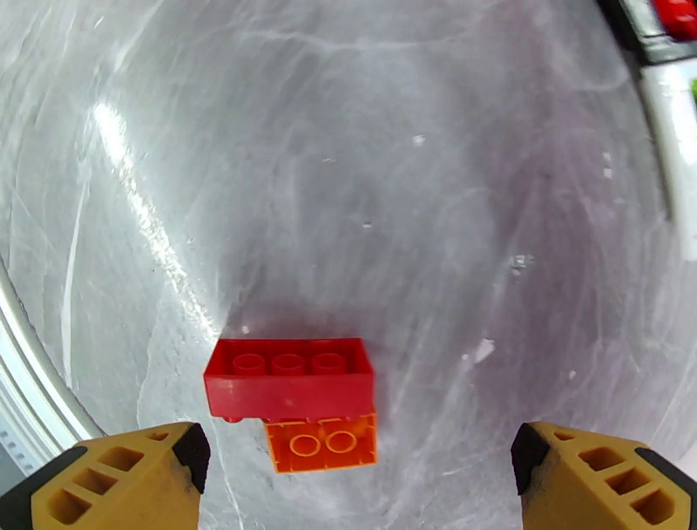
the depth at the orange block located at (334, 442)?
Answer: Roughly 14.6 cm
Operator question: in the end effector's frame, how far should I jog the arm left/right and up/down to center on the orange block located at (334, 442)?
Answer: Left 1.2 cm; down 5.0 cm
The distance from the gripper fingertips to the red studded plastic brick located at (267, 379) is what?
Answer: Roughly 4.8 cm
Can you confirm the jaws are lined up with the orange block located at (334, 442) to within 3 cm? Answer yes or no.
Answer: No
